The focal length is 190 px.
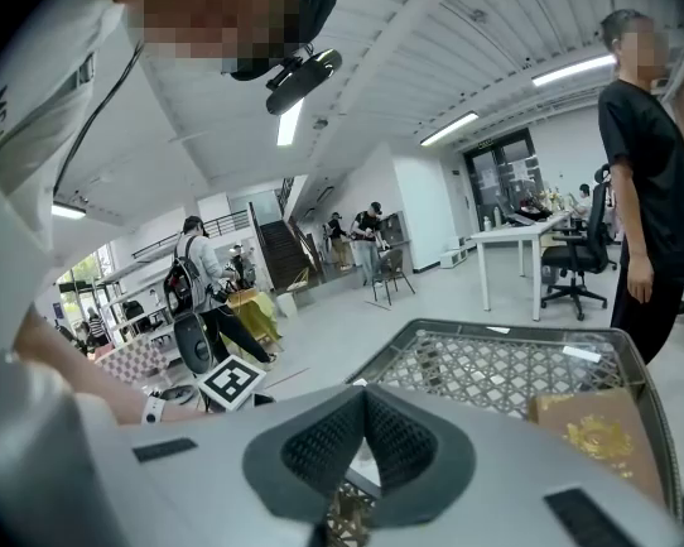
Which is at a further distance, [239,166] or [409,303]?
[239,166]

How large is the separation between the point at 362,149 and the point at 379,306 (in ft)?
10.999

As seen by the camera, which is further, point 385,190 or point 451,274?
point 385,190

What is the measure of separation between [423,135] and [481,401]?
4.648 meters

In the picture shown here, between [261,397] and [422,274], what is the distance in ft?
12.370

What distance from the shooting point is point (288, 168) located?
3657 millimetres

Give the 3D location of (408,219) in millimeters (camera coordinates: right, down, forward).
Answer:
(1280, -1083, 3543)

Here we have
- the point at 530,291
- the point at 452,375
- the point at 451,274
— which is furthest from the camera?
the point at 451,274

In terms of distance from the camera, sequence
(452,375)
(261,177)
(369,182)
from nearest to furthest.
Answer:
(452,375), (261,177), (369,182)

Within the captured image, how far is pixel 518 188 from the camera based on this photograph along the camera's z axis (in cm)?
324.4

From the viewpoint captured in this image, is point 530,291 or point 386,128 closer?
point 530,291

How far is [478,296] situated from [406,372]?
2.096m

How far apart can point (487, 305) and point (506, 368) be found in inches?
64.61

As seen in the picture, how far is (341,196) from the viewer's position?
532.2 centimetres

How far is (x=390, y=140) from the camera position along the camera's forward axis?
3.377 metres

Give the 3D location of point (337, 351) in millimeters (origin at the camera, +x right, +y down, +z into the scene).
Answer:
(-54, 780, 1809)

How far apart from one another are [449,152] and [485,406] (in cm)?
570.2

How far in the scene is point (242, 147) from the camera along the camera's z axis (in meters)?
2.641

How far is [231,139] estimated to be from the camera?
7.706 feet

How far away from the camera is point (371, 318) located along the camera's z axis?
2321mm

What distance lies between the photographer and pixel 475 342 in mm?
394

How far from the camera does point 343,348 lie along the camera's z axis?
1841 millimetres

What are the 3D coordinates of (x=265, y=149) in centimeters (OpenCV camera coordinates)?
(-134.0, -212.7, 293.8)
